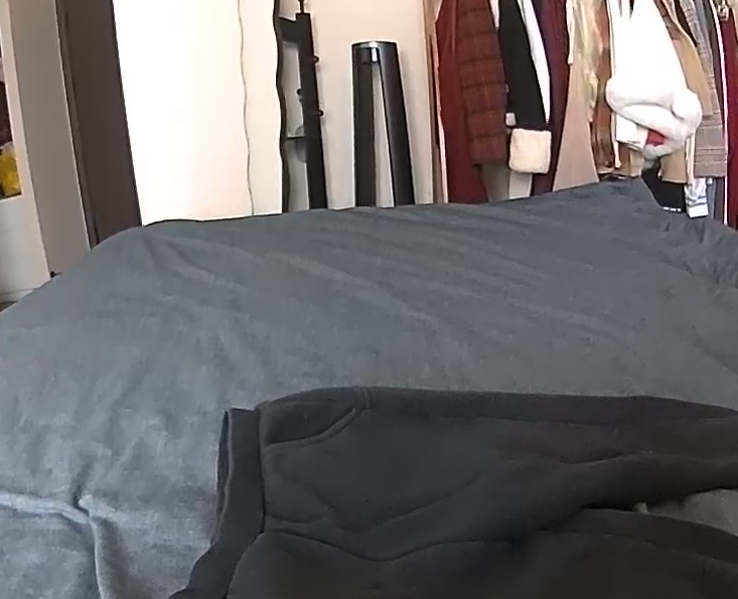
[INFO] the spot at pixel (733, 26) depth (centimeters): 152.6
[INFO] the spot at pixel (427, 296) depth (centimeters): 92.2
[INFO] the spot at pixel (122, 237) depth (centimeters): 158.1
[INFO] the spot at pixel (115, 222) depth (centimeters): 366.8
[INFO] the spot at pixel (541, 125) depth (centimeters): 158.4
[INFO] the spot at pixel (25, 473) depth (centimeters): 48.8
